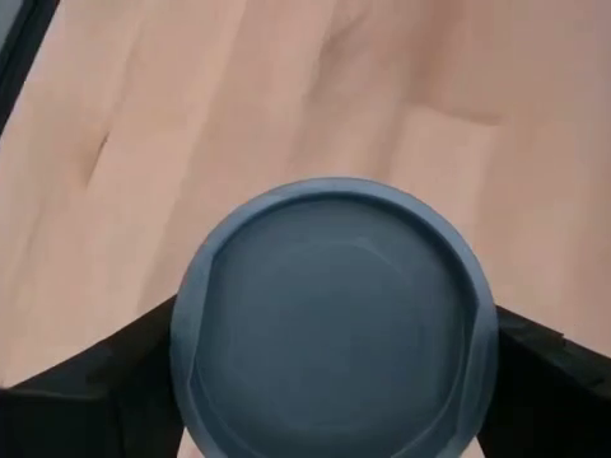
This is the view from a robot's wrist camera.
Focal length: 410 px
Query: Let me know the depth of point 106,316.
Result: It's 0.183m away.
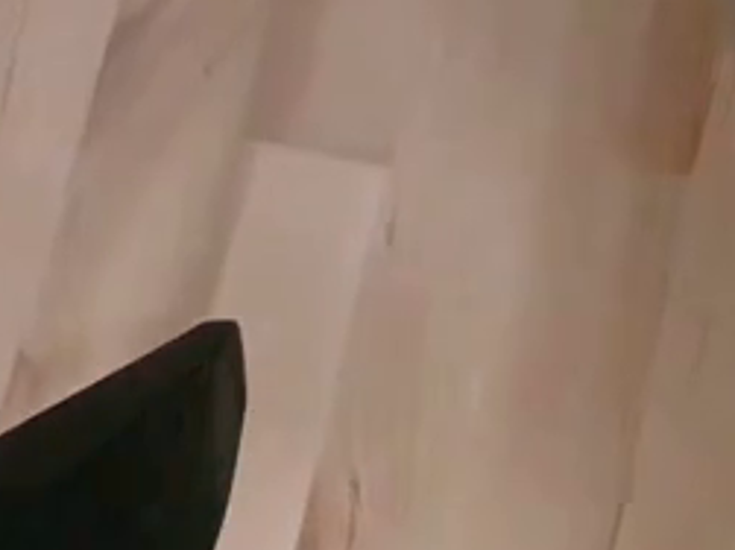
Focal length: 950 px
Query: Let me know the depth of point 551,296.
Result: It's 0.289m away.
